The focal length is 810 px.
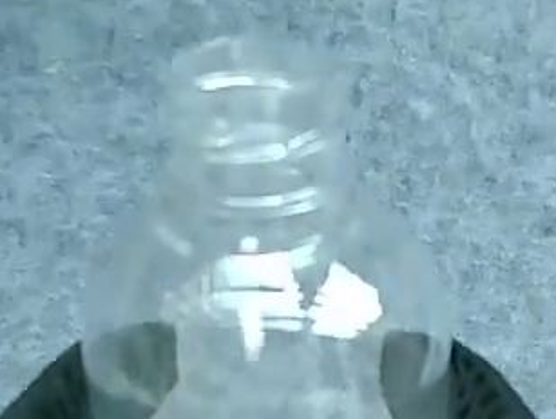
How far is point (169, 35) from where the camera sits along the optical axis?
0.201 metres

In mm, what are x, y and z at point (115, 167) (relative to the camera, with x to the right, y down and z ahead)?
(-40, -10, 204)

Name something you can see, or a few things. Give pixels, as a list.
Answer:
- clear bottle (254, 224)

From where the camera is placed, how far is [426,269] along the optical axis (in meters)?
0.216

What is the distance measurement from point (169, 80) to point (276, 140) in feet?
0.103

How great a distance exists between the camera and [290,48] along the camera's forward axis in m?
0.205

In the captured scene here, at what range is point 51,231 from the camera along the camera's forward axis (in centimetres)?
20.4

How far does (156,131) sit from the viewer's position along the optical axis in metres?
0.203

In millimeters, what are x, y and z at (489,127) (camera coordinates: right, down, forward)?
(56, -22, 214)

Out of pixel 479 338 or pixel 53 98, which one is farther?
pixel 479 338

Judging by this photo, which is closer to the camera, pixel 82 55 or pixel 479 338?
pixel 82 55

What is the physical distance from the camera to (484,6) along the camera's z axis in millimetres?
210

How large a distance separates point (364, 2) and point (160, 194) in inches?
2.80

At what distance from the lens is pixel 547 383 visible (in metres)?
0.225

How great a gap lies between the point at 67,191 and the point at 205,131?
0.123ft

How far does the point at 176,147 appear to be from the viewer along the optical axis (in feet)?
0.656

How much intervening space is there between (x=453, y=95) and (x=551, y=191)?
0.125ft
